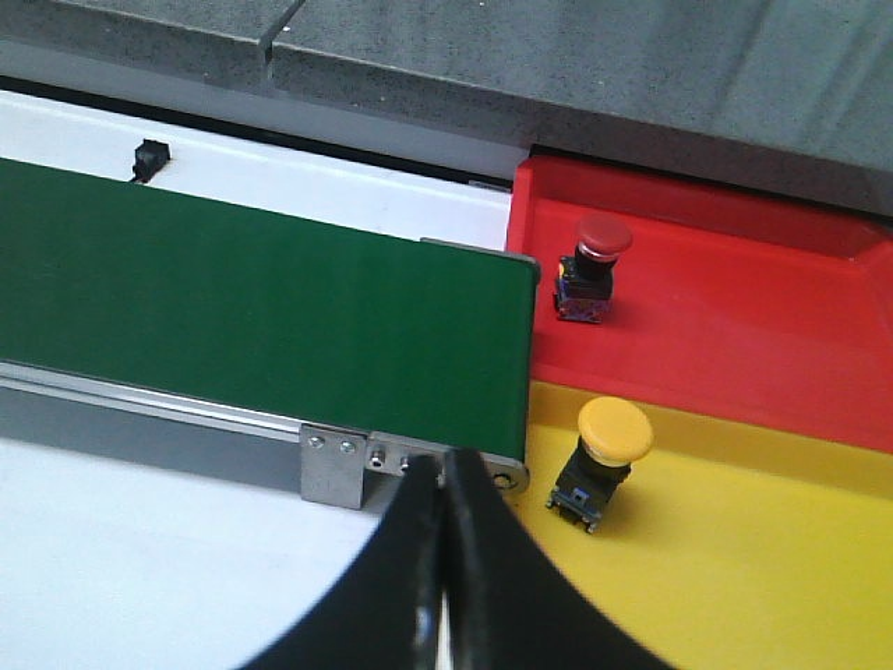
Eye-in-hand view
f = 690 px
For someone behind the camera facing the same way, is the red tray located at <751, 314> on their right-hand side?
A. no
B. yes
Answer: B
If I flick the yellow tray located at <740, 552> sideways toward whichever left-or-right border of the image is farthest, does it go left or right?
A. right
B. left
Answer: B
